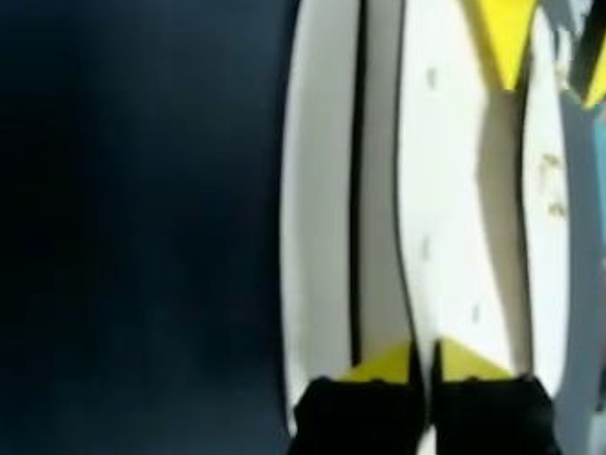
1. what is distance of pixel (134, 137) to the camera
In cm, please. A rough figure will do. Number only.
11
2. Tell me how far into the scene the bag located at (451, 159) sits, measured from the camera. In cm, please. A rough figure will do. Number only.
11
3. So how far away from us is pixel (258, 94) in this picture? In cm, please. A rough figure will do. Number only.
13
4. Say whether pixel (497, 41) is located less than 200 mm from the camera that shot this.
Yes.
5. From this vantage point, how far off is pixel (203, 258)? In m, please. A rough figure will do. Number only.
0.12
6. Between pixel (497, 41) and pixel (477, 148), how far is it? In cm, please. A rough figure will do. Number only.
4
